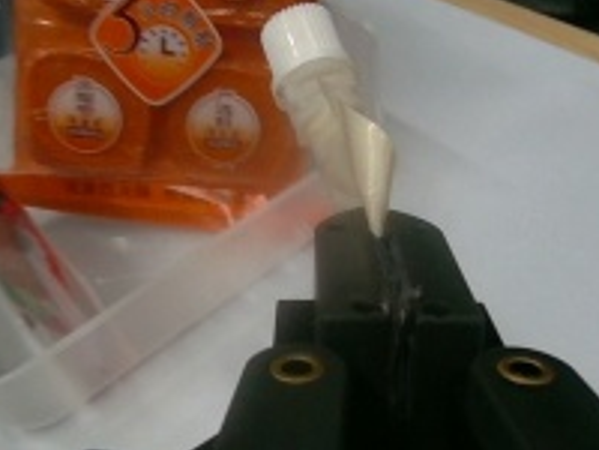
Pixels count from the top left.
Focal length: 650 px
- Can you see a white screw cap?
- yes
